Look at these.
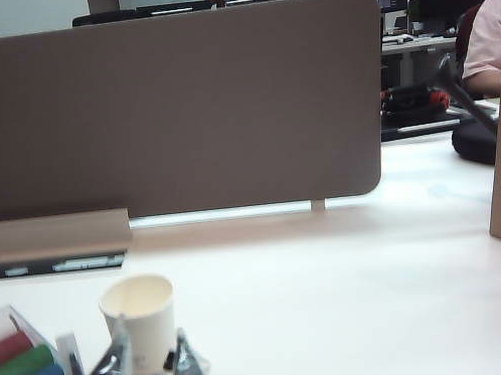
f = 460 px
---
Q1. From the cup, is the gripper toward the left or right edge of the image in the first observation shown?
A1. right

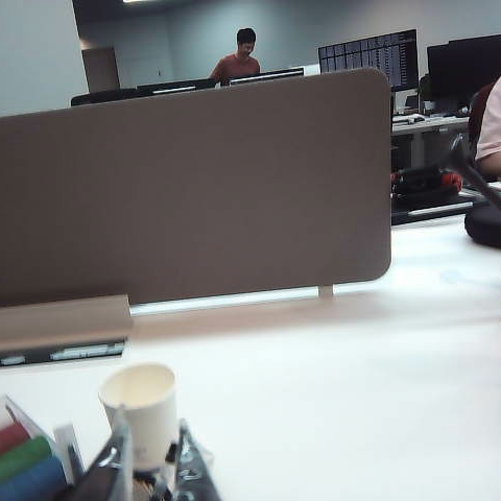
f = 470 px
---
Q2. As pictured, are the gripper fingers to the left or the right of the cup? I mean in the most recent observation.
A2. right

